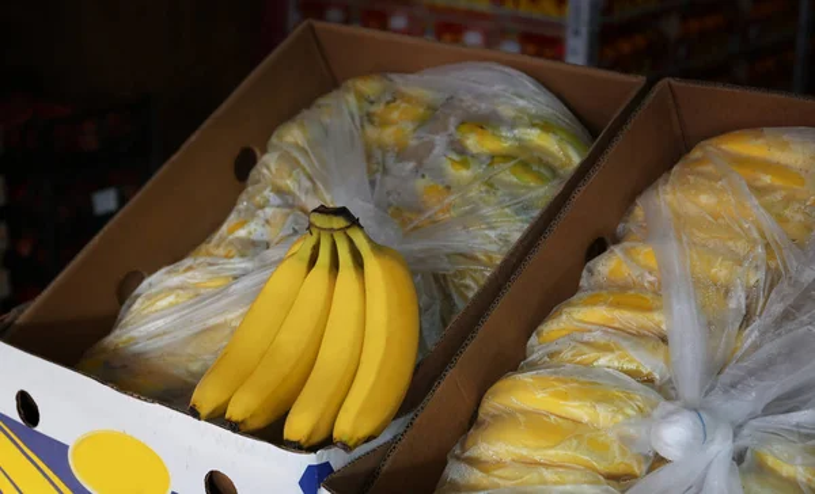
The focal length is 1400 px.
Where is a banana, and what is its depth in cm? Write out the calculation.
Position in the image: (382, 345)
Endpoints: (366, 440), (393, 250)
Apparent size = sqrt((393 - 366)^2 + (440 - 250)^2) = 192 px
True size ≈ 17.0 cm
Depth = focal length * true size / apparent size = 1400 * 17.0 / 192 = 124.0 cm
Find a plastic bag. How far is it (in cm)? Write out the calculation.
Position in the image: (398, 190)
Endpoints: (80, 365), (557, 101)
Apparent size = sqrt((557 - 80)^2 + (365 - 101)^2) = 545 px
True size ≈ 61.1 cm
Depth = focal length * true size / apparent size = 1400 * 61.1 / 545 = 157.0 cm
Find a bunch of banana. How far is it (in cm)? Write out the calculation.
Position in the image: (321, 342)
Endpoints: (256, 429), (386, 247)
Apparent size = sqrt((386 - 256)^2 + (429 - 247)^2) = 224 px
True size ≈ 20.1 cm
Depth = focal length * true size / apparent size = 1400 * 20.1 / 224 = 125.6 cm
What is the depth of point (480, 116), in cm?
165.0
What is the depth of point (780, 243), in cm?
129.4
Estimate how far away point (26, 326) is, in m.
1.51
